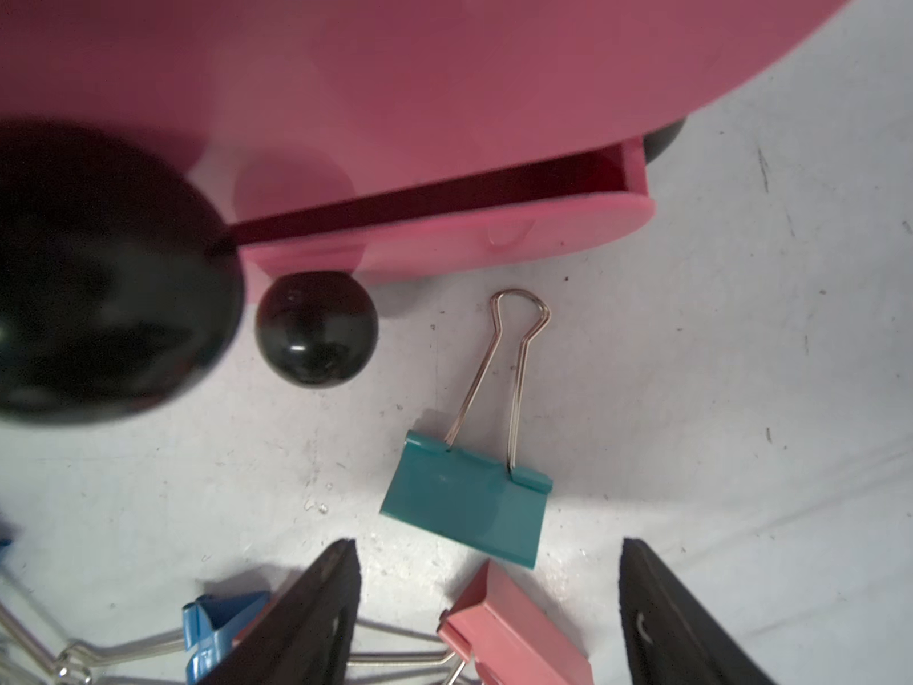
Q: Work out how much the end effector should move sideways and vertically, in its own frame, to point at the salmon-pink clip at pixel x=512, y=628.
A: 0.007 meters right and 0.039 meters down
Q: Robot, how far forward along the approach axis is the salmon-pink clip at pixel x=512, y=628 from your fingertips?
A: about 0.007 meters
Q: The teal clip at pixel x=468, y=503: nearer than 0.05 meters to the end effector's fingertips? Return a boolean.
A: true
